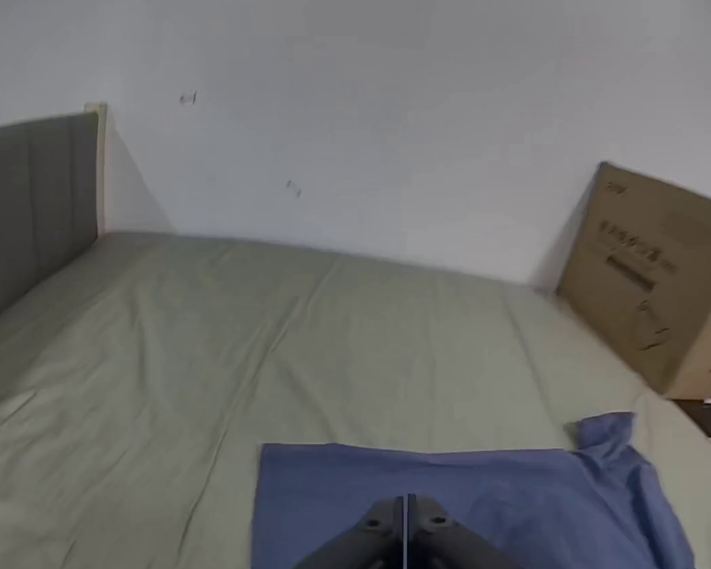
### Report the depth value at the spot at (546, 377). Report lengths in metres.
0.688 m

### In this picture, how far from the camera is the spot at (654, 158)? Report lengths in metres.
1.056 m

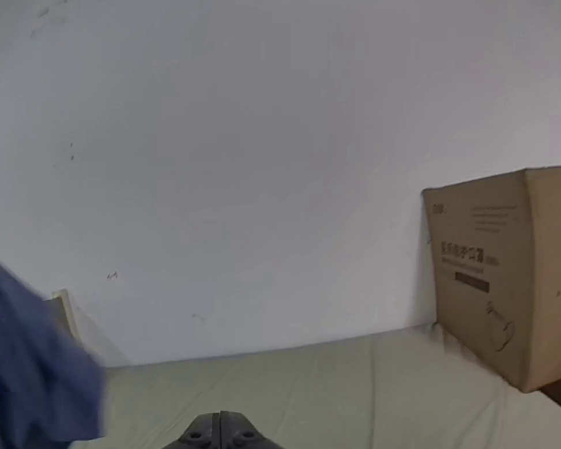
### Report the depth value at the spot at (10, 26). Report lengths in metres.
1.224 m

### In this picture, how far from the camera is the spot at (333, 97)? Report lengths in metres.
1.195 m

